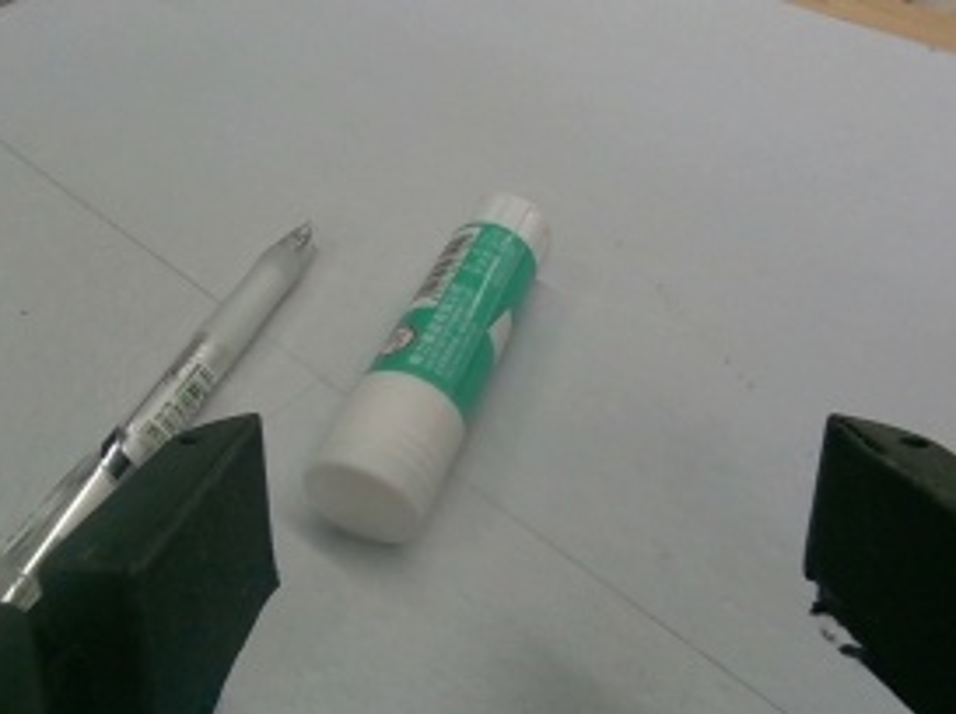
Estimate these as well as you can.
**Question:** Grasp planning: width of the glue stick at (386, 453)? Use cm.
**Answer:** 2.3 centimeters

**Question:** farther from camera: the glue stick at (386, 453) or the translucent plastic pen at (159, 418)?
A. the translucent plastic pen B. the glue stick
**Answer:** A

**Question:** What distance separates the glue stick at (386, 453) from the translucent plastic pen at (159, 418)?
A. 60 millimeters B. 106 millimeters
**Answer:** A

